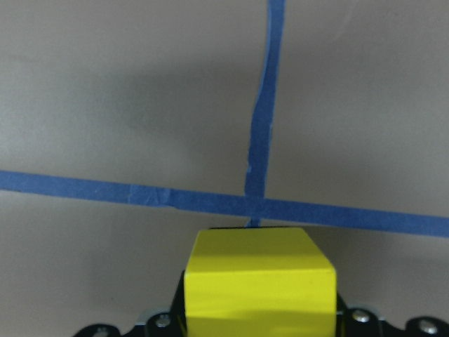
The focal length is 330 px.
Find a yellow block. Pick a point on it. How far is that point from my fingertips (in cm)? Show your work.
Where the fingertips would meet: pixel (251, 286), depth: about 16.0 cm
Yellow block: pixel (261, 282), depth: about 10.5 cm
Ahead = object depth - fingertip depth = 10.5 - 16.0 = -5.5 cm
Right of the fingertips: about -0.1 cm
Down from the fingertips: about -2.1 cm
Distance = sqrt(ahead^2 + right^2 + down^2) = sqrt((-5.5)^2 + (-0.1)^2 + (-2.1)^2) = 5.9 cm
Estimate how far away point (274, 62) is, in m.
0.153
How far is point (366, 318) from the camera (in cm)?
10.5
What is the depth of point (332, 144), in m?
0.156
